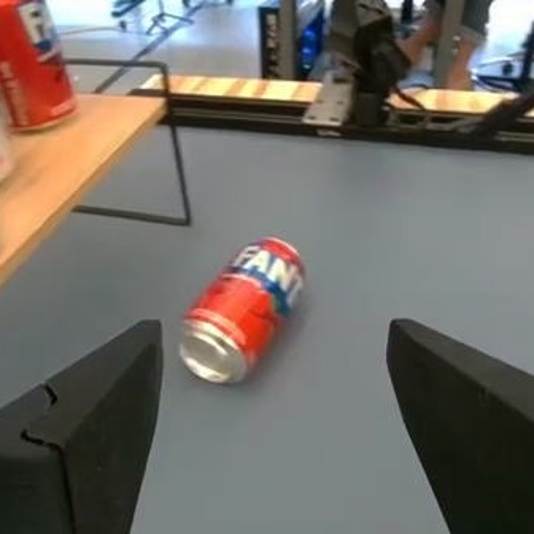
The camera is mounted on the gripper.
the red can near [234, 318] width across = 60 millimetres.
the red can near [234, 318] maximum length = 131 millimetres.
